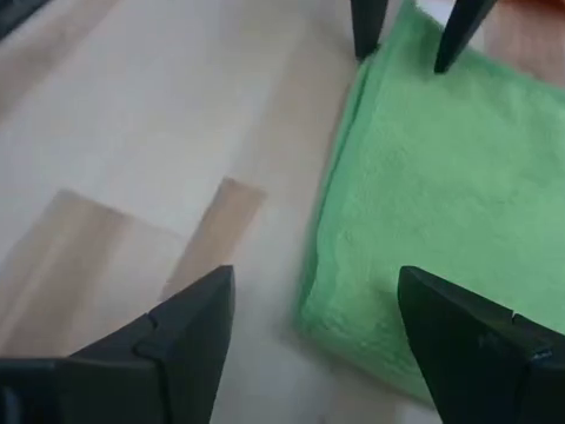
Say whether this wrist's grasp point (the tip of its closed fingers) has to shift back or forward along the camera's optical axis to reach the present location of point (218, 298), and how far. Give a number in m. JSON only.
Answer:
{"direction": "back", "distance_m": 0.024}

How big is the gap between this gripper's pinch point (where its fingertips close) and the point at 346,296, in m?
0.017

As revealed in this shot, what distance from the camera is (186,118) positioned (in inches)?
5.87

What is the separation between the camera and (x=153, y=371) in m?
0.055

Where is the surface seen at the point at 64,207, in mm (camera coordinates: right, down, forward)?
(-70, -1, 121)

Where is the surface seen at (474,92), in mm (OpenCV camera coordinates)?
(89, -55, 176)

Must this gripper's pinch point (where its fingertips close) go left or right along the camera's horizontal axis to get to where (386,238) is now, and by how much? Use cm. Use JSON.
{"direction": "right", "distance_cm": 2.7}

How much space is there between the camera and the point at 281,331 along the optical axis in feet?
0.372

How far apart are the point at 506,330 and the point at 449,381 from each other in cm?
2.0

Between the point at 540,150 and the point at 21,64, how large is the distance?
0.219 meters

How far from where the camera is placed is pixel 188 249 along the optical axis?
0.121 metres

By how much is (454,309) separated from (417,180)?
80mm

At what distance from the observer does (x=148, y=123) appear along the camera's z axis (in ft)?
0.474

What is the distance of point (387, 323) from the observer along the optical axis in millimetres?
118

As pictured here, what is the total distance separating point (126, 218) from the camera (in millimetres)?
123

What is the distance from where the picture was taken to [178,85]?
0.157m

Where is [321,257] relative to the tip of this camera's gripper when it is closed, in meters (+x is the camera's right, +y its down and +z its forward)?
(0.003, -0.004, 0.017)

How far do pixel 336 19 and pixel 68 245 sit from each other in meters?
0.172

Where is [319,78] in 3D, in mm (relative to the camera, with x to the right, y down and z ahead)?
(17, -62, 176)

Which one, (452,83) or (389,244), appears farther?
(452,83)

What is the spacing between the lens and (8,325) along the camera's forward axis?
0.329 ft

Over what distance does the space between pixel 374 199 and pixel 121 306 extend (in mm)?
92

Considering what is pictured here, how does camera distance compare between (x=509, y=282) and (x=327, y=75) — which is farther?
(x=327, y=75)

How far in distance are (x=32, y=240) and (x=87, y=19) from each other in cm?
10.9

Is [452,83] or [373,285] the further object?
[452,83]
